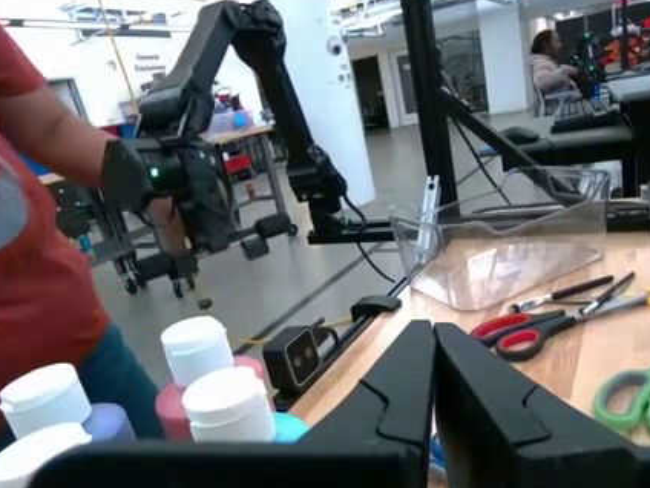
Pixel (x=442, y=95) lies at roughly 74.2 centimetres from the camera.
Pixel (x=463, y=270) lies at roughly 53.9 centimetres from the camera.
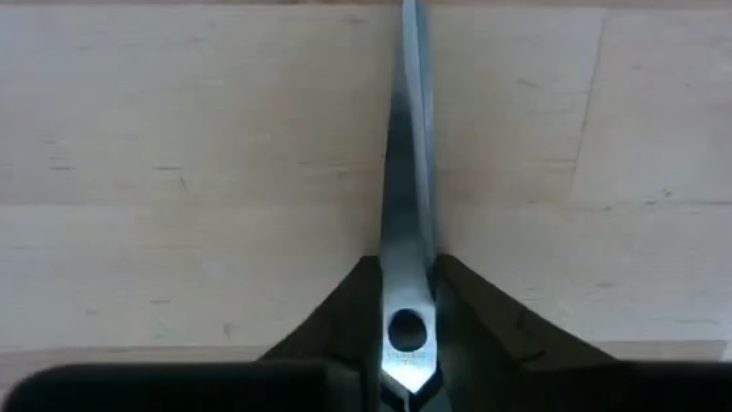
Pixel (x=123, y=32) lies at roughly 8.4 centimetres from the camera.
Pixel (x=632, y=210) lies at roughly 10.1 centimetres from the camera.
